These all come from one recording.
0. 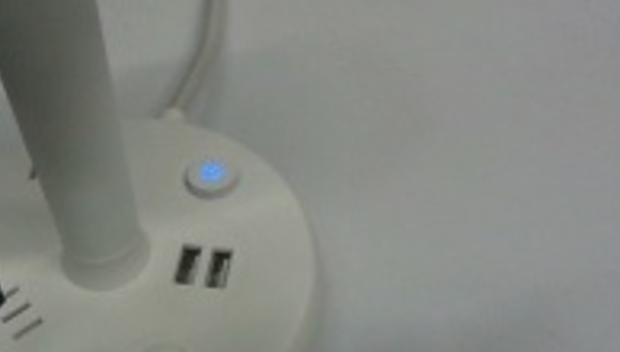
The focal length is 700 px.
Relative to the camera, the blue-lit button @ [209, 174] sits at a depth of 21.1 centimeters.
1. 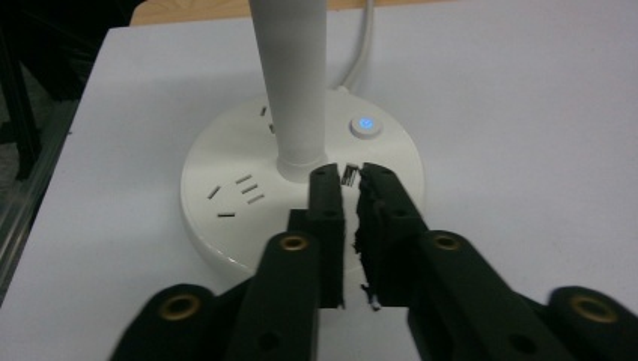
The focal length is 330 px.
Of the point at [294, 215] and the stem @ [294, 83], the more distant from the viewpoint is the stem @ [294, 83].
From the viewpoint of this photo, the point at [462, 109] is 22.2 centimeters away.
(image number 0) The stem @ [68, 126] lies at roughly 14.7 centimeters from the camera.
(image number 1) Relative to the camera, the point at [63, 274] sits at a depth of 15.8 centimeters.
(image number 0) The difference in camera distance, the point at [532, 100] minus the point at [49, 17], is 16.3 centimeters.
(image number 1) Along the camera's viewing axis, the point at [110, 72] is 25.0 centimeters out.
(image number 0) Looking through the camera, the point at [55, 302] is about 18.1 centimeters away.
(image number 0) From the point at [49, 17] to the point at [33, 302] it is 8.7 centimeters.
